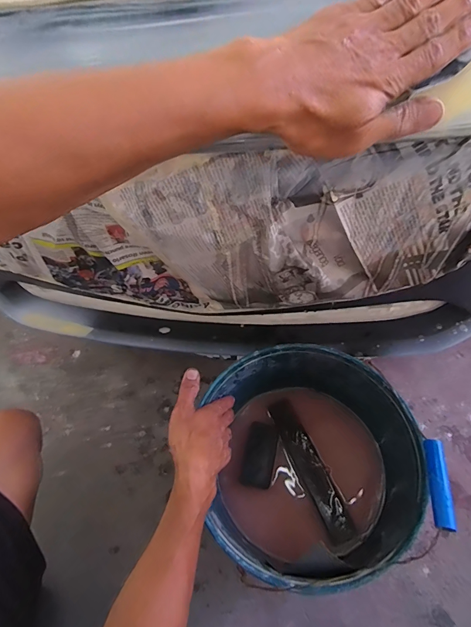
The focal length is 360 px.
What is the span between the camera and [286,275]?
1.441ft

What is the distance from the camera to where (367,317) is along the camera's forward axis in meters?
0.67

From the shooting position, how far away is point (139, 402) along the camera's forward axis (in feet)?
2.87

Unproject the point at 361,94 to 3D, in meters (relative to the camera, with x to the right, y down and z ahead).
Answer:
(0.087, -0.152, 0.247)

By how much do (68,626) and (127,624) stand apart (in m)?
0.46

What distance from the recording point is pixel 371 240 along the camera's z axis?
1.313 ft

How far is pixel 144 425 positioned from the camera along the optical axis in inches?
33.30

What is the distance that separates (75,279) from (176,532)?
0.38 metres

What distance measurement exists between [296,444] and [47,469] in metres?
0.59

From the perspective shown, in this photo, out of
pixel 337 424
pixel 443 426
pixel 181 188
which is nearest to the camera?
pixel 181 188

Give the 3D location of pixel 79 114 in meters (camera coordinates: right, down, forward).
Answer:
(-0.085, -0.109, 0.194)

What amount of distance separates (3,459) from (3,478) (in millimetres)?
30

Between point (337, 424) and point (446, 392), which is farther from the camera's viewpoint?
point (446, 392)

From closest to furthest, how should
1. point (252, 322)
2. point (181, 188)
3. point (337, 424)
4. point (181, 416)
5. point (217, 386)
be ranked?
point (181, 188) < point (181, 416) < point (217, 386) < point (337, 424) < point (252, 322)

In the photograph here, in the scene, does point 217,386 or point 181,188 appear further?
point 217,386

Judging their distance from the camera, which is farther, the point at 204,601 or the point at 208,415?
the point at 204,601

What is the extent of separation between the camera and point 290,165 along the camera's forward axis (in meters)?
0.35

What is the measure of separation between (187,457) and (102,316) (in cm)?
43.0

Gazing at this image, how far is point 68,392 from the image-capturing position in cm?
92.1

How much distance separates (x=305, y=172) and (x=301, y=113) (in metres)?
0.10

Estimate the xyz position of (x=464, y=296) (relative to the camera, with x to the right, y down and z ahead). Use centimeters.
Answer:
(36.8, -2.8, 57.0)

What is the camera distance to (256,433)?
0.62m

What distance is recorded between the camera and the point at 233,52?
22.8 cm
